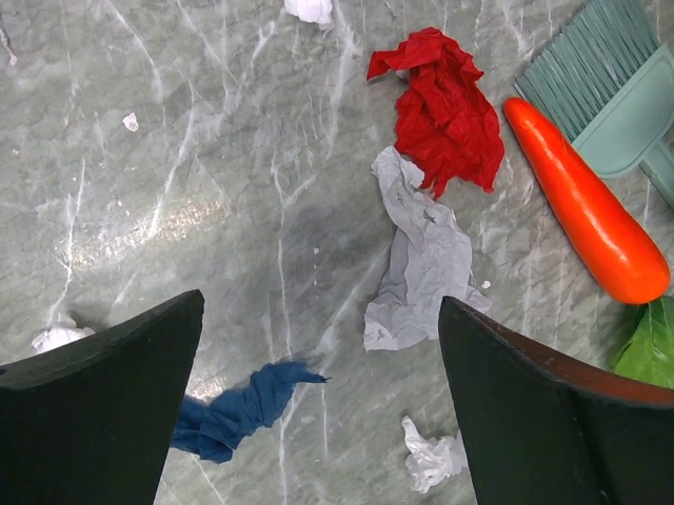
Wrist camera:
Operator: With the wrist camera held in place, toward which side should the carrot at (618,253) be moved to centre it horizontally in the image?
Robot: left
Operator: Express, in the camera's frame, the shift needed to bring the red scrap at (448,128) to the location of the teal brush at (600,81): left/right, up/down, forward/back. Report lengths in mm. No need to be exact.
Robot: 133 to the right, 55 up and 58 forward
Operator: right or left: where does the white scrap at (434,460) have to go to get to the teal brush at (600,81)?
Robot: right
